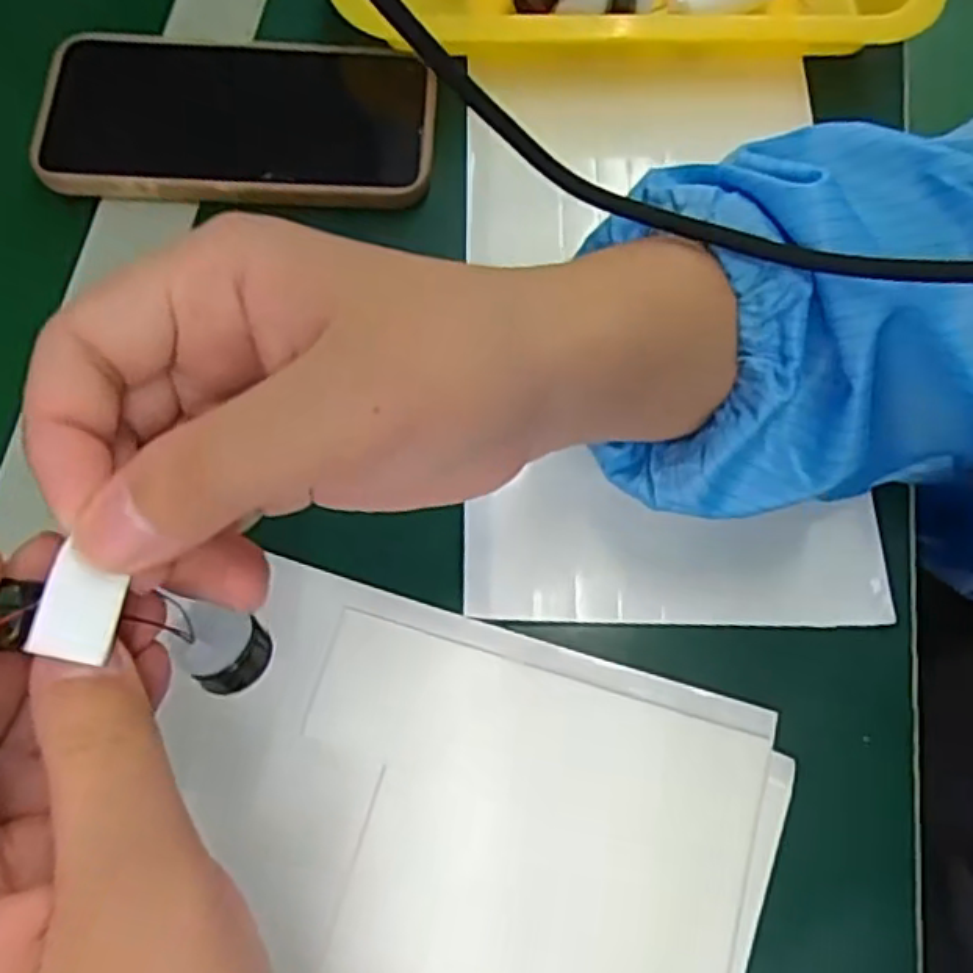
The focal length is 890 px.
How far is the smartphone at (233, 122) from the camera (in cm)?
37.3
